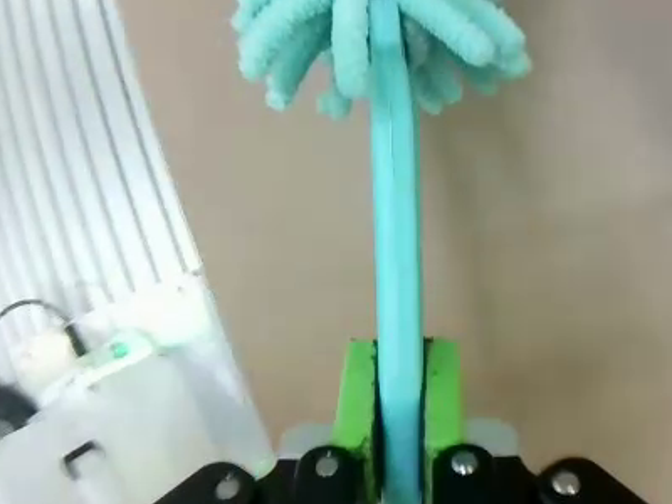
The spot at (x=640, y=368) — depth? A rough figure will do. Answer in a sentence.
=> The spot at (x=640, y=368) lies at roughly 261 millimetres from the camera.
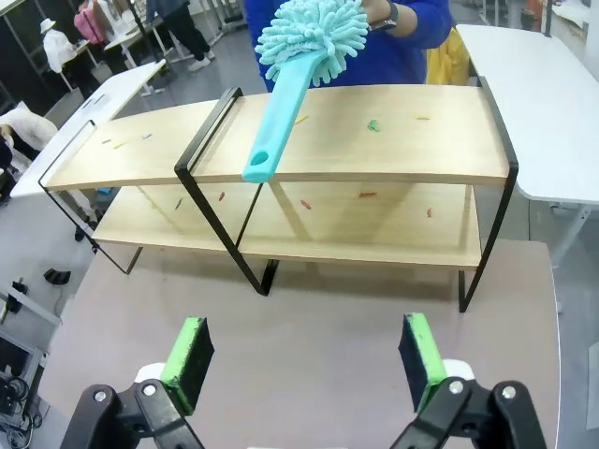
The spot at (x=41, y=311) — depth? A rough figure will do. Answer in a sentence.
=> The spot at (x=41, y=311) lies at roughly 1733 millimetres from the camera.
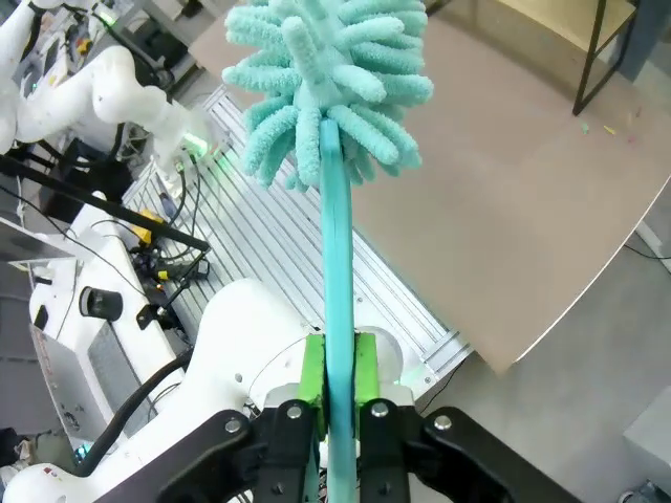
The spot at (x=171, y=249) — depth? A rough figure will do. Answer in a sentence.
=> The spot at (x=171, y=249) lies at roughly 1004 millimetres from the camera.
